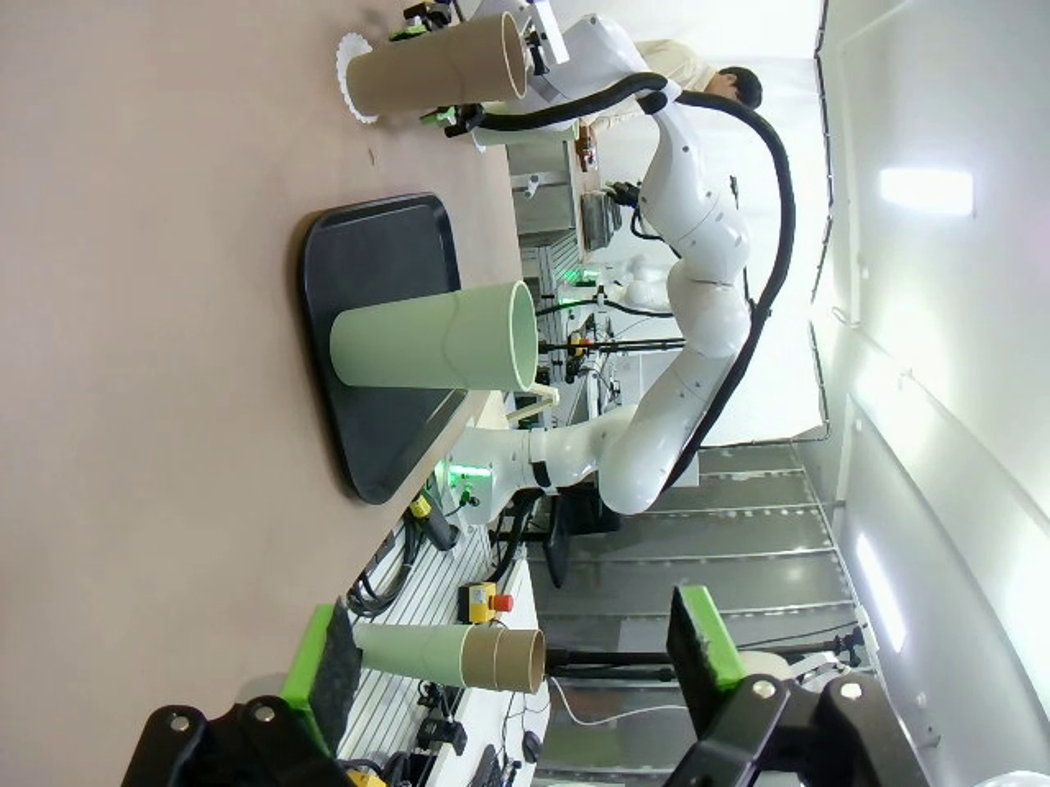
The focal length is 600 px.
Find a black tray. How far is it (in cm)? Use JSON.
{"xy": [373, 253], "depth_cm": 56.0}
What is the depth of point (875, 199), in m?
2.86
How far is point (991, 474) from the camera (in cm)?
190.2
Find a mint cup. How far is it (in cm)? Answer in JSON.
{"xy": [471, 340], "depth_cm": 41.7}
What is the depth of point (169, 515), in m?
0.29
